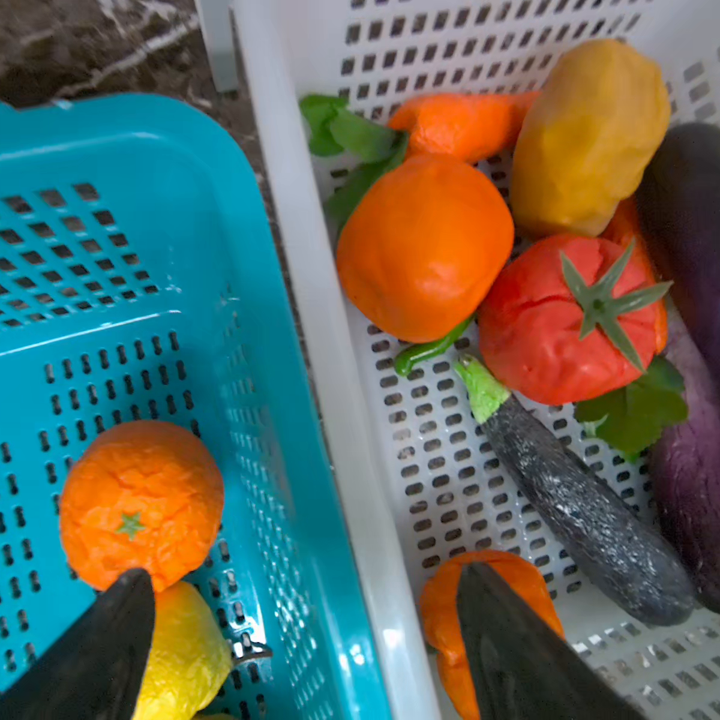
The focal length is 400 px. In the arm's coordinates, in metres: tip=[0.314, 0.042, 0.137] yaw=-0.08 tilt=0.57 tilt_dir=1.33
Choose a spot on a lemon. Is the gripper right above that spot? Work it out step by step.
Lemon: pixel (187, 648)
Going straight down, the gripper lands at: (295, 546)
Gap right in the image ≈ -0.041 m
Gap up in the image ≈ -0.056 m
Image right, in the arm's axes = (cos(yaw), sin(yaw)) = (cos(-0.08), sin(-0.08)) = (0.997, -0.080)
Image up, in the arm's axes = (-sin(yaw), cos(yaw)) = (0.080, 0.997)
Move = gap right × image right + gap up × image up = -0.041 × (0.997, -0.080) + (-0.056) × (0.080, 0.997) = (-0.045, -0.053) m
Goal = tip + move = (0.314, 0.042) + (-0.045, -0.053) = (0.269, -0.011) m
Distance to move = √((-0.045)² + (-0.053)²) = 0.070 m
Lined up (within 0.02 m)? 0.070 ≥ 0.02, so no
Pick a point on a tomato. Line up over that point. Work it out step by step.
Tomato: pixel (543, 324)
Going straight down, the gripper lands at: (295, 546)
Gap right in the image ≈ 0.115 m
Gap up in the image ≈ 0.071 m
Image right, in the arm's axes = (cos(yaw), sin(yaw)) = (cos(-0.08), sin(-0.08)) = (0.997, -0.080)
Image up, in the arm's axes = (-sin(yaw), cos(yaw)) = (0.080, 0.997)
Move = gap right × image right + gap up × image up = 0.115 × (0.997, -0.080) + 0.071 × (0.080, 0.997) = (0.120, 0.062) m
Goal = tip + move = (0.314, 0.042) + (0.120, 0.062) = (0.434, 0.104) m
Distance to move = √(0.120² + 0.062²) = 0.135 m
Lined up before the move (within 0.02 m)? 0.135 ≥ 0.02, so no
